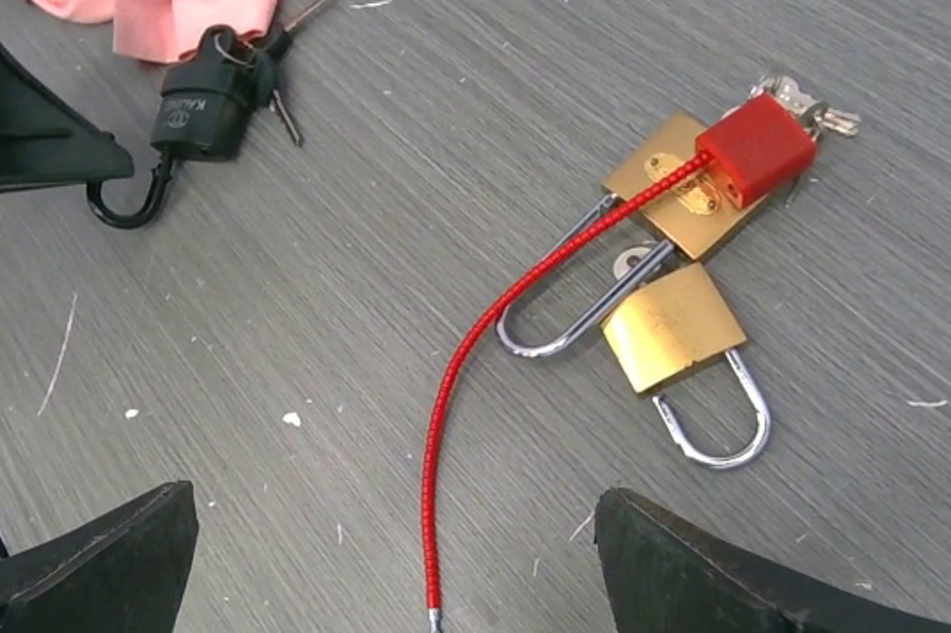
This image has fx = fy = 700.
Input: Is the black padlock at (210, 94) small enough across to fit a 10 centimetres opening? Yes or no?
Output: Yes
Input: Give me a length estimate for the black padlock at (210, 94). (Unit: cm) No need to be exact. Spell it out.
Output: Eight centimetres
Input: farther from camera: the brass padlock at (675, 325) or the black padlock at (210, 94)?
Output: The black padlock
